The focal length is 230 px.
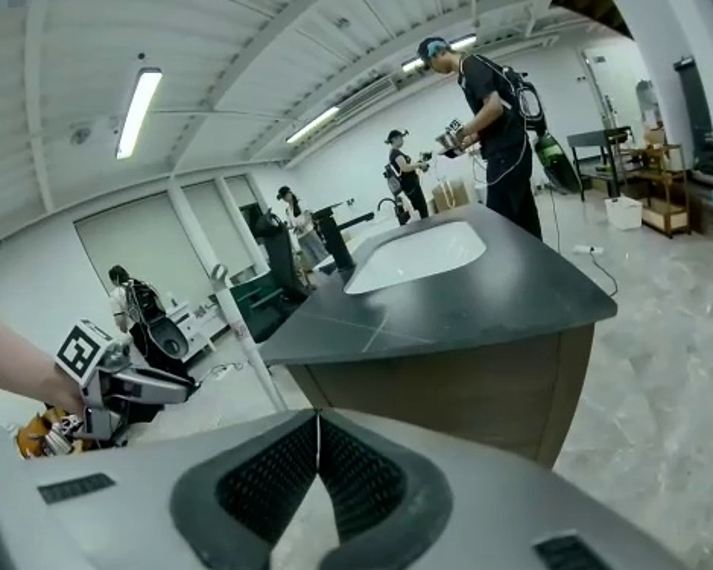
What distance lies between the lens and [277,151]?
14.103 feet

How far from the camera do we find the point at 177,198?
282.4 cm

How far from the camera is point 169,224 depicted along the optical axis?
279.1cm

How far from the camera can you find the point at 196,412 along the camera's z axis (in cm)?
146.1

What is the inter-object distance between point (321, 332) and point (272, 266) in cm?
141.3

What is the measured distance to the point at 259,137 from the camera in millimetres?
3543

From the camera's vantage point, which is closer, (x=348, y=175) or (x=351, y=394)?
(x=351, y=394)

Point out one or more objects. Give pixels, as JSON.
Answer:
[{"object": "pole", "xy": [242, 339]}]

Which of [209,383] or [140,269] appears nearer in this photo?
[209,383]

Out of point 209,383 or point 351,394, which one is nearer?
point 351,394

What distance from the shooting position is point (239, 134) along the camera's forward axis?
3088 millimetres

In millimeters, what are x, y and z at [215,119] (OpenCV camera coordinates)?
(-1816, -2277, 2352)

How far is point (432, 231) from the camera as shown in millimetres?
736

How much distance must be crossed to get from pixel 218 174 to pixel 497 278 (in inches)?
182.40

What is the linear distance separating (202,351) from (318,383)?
10.690 feet

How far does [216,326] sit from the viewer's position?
305.0 cm

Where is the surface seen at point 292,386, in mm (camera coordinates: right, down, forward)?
(-431, 711, 1465)

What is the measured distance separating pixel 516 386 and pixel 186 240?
4.071 meters
